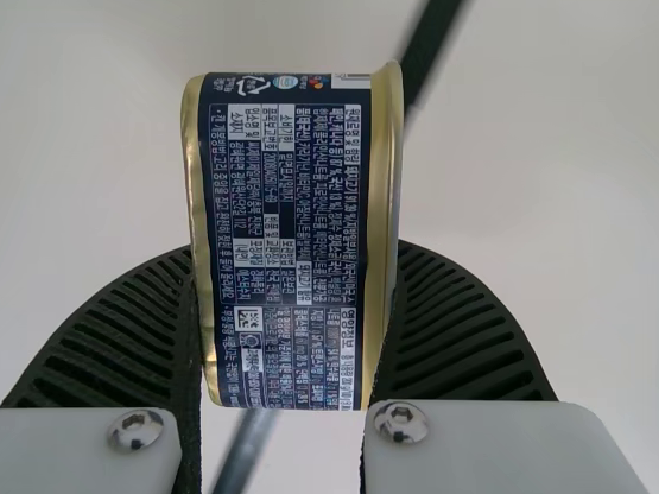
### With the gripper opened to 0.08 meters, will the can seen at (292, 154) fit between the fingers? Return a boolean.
True

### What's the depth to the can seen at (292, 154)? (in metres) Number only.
0.10

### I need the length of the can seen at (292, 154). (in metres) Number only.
0.08

